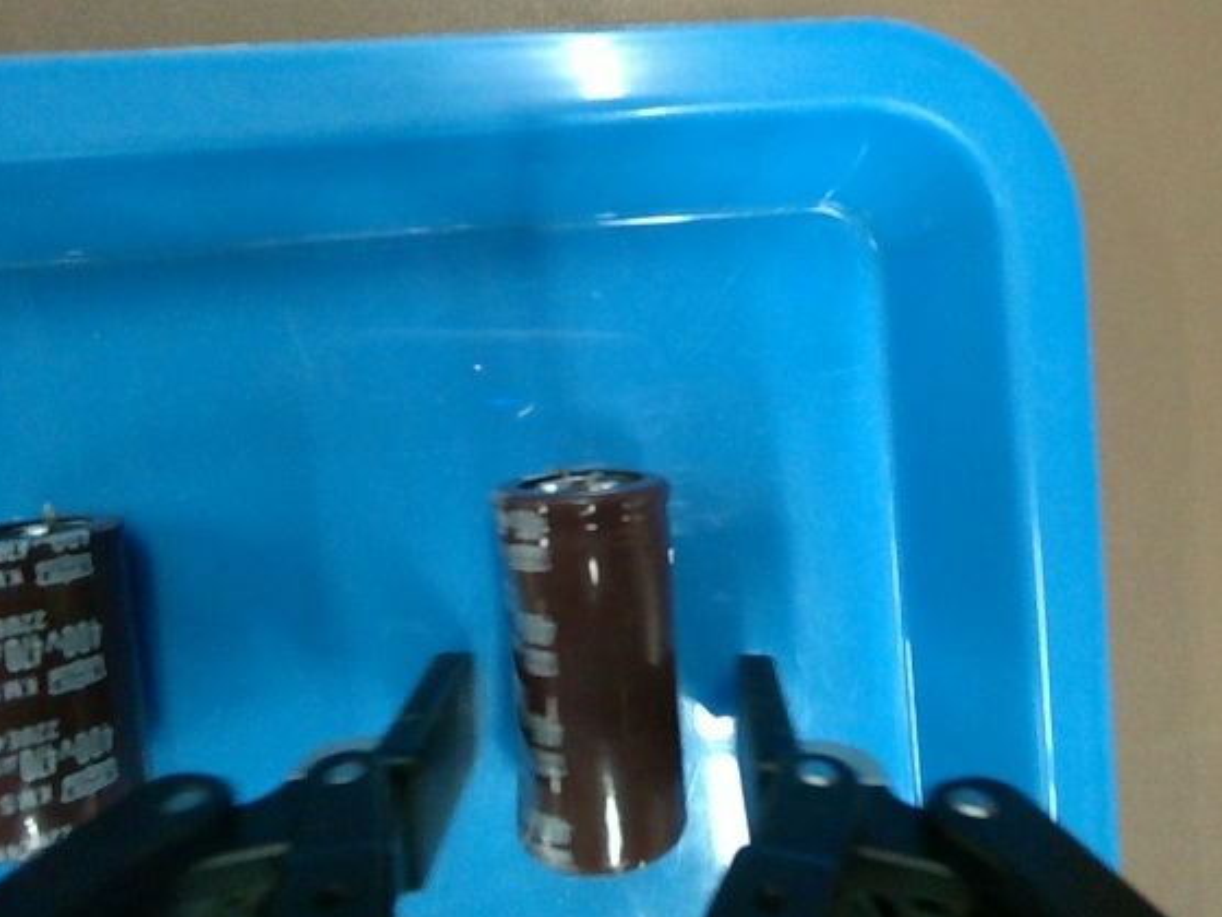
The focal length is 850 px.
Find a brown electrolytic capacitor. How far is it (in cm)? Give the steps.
Location: (583, 531)
Endpoints: (519, 675), (676, 666)
Size in the image = √((676 − 519)² + (675 − 666)²) = 157 px
Actual size ≈ 2.5 cm
Distance from the camera = focal length × actual size / size in the image = 850 × 2.5 / 157 = 13.5 cm
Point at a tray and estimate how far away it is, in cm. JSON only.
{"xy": [286, 300], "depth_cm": 14.9}
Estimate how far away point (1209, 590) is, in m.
0.181
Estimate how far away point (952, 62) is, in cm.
13.3
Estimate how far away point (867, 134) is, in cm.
13.8
